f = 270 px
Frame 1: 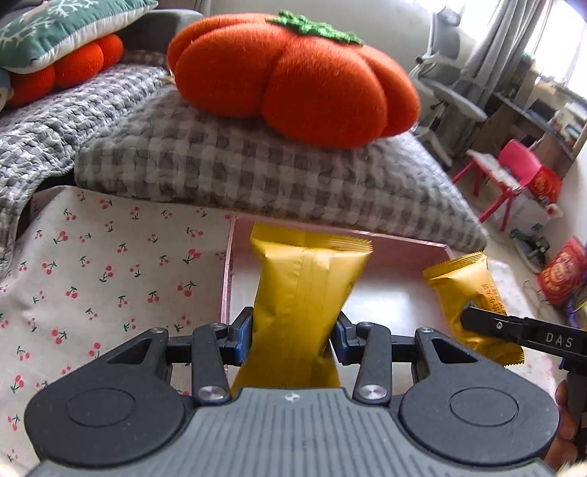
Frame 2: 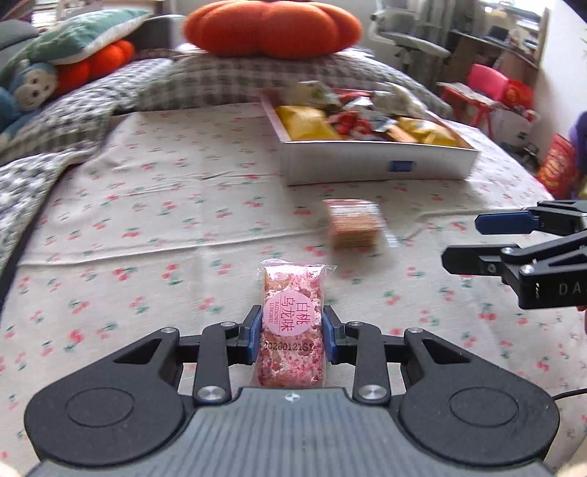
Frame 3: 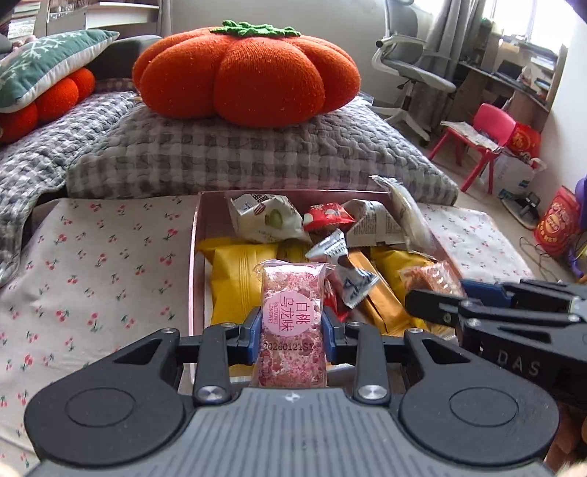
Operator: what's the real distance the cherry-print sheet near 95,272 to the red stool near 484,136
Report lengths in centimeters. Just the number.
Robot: 185.9
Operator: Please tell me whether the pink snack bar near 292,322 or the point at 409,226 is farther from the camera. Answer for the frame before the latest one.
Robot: point at 409,226
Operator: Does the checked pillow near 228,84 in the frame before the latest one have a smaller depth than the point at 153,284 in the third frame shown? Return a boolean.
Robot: false
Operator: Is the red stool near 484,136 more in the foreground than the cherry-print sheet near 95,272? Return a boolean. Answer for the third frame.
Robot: false
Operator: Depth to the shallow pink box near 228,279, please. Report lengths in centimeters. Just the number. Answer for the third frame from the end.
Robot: 20.8
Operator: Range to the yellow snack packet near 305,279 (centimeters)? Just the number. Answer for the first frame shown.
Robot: 12.1
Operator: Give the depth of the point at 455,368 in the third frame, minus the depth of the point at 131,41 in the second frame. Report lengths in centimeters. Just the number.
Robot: -47.4
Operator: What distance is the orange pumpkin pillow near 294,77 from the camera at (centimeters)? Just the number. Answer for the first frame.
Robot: 23.0
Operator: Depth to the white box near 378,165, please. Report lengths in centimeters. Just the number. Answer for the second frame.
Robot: 26.2
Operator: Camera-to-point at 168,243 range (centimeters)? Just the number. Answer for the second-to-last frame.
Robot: 20.7
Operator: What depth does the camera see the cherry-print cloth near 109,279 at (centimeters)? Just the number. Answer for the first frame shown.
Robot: 21.3
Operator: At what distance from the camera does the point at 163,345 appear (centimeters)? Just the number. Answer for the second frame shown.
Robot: 8.0
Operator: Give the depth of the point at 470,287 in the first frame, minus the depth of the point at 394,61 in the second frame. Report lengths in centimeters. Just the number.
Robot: -157.3
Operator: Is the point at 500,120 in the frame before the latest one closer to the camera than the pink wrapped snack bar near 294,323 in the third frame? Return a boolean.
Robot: false
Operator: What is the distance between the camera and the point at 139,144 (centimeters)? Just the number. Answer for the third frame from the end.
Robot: 25.3
